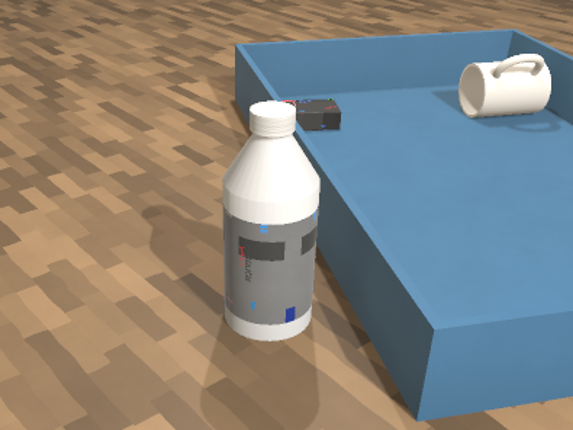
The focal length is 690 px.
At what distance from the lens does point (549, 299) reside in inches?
21.87

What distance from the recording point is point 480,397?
44.1cm

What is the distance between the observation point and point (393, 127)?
86.4 centimetres

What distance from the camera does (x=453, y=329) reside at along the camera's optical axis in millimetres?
405

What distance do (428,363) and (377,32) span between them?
94.2 cm

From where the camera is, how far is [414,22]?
1.33 metres

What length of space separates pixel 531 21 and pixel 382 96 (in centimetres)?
55.4

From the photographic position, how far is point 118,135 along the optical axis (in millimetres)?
825

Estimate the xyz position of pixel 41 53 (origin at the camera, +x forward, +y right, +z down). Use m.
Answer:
(1.108, -0.395, -0.261)

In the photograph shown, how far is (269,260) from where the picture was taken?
467 mm

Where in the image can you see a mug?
(505, 86)

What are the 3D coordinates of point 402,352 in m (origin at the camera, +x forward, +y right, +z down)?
(0.450, 0.076, 0.090)

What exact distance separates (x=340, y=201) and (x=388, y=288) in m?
0.10

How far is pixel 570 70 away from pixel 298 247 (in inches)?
22.45

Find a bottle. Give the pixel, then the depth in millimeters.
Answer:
(270, 228), 455 millimeters

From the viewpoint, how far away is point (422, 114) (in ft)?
2.97

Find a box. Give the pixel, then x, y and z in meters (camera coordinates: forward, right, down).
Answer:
[316,114], at (0.836, 0.036, -0.120)
